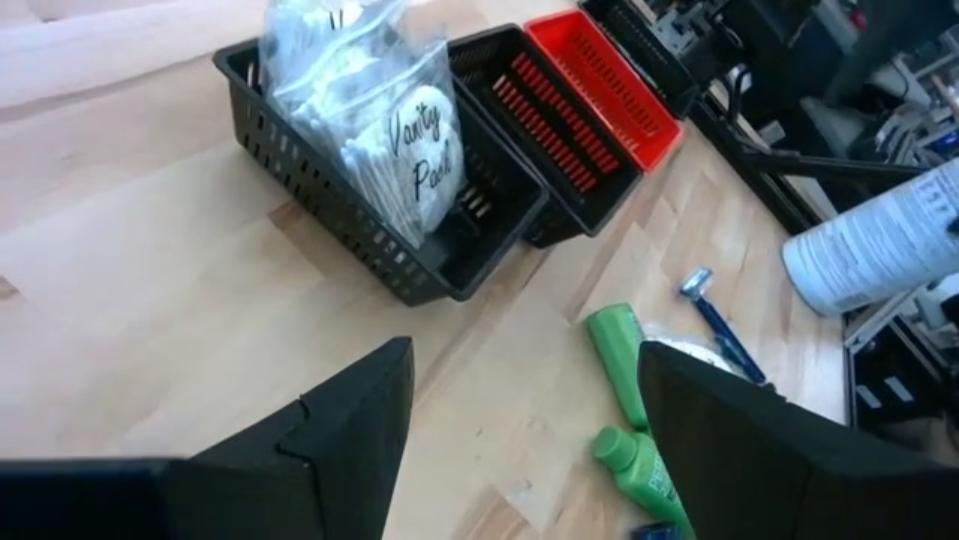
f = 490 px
If a perception system reported the green bottle located at <627, 452>'s side relative to the gripper in the camera view without error, which side would it report, left or right?
Answer:
right
Which way should the green bottle located at <627, 452> slide to get farther from the centre of the photo, left or right?
Answer:
right
